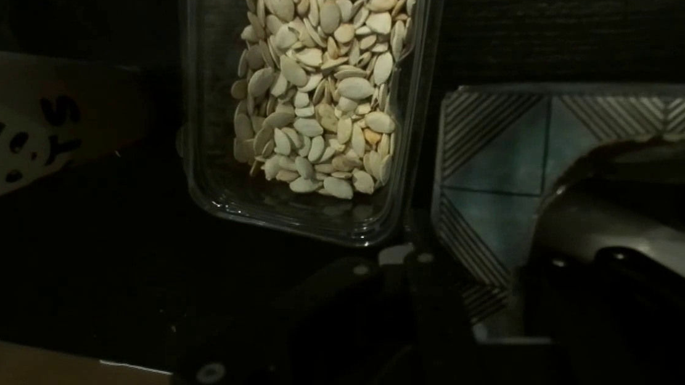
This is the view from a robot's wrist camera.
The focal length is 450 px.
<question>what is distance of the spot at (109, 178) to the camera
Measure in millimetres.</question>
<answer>Somewhere near 378 millimetres.</answer>
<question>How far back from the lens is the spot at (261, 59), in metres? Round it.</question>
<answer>Estimated at 0.28 metres.</answer>
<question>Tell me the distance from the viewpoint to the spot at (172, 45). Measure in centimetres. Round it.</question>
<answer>The depth is 33 centimetres.</answer>
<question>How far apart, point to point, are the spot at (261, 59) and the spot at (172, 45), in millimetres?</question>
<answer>~93 millimetres</answer>
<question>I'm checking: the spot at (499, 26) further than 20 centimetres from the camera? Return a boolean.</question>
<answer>True</answer>
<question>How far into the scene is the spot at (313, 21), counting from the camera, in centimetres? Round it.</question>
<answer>Around 26 centimetres.</answer>
